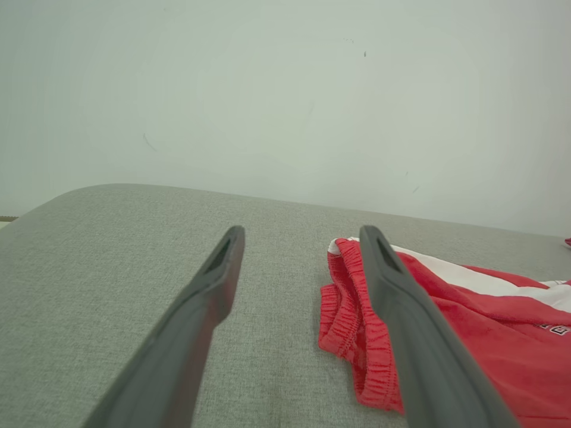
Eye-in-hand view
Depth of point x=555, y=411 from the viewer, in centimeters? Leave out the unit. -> 16.6
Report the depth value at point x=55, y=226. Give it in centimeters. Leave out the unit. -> 31.2
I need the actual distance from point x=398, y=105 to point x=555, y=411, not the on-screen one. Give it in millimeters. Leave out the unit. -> 477
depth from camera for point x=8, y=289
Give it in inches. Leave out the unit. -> 9.1
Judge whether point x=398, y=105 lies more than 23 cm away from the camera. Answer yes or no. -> Yes
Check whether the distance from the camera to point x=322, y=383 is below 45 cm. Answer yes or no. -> Yes
